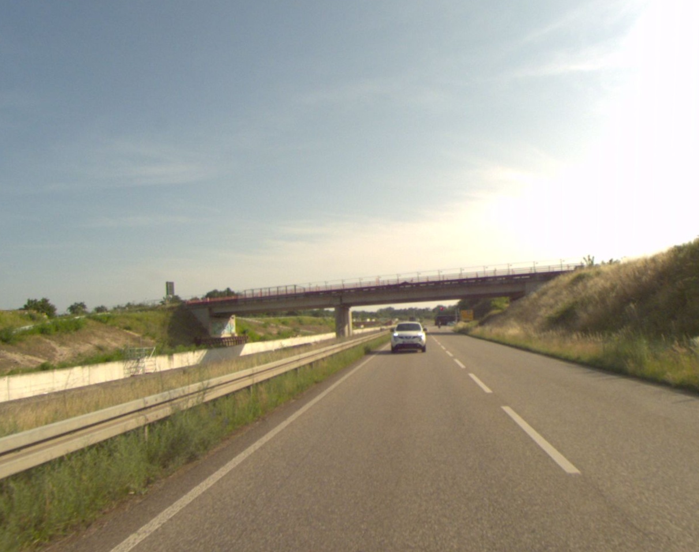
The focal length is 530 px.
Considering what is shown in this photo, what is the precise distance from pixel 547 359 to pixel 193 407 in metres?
17.1

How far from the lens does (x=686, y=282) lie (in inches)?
906

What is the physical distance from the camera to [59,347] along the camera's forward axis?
68736 millimetres

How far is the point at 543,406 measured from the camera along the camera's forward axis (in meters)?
9.54

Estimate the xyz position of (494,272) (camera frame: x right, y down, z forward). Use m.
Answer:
(19.65, -0.39, 67.61)

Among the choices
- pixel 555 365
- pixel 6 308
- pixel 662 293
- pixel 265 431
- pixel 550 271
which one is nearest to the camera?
pixel 265 431

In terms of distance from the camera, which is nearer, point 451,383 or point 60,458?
point 60,458

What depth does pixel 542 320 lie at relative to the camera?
133 ft

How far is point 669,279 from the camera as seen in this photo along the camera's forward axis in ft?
84.6

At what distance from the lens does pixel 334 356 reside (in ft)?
65.0

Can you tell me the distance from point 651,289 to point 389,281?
5323 centimetres

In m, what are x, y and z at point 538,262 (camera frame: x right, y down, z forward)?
(24.36, -1.65, 64.57)

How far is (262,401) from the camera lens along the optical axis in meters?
9.70

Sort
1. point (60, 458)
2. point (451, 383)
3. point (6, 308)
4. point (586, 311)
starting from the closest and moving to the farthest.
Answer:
1. point (60, 458)
2. point (451, 383)
3. point (586, 311)
4. point (6, 308)

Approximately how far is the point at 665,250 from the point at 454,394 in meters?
25.8

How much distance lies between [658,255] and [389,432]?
30862 millimetres

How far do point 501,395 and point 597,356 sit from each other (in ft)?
22.8

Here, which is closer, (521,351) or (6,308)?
(521,351)

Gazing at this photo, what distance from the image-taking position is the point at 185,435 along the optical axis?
6.20m

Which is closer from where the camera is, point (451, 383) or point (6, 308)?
point (451, 383)

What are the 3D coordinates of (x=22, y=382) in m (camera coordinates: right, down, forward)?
(-25.34, 8.70, 44.66)

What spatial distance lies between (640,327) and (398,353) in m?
11.6

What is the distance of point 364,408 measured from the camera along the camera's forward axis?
10.2 meters
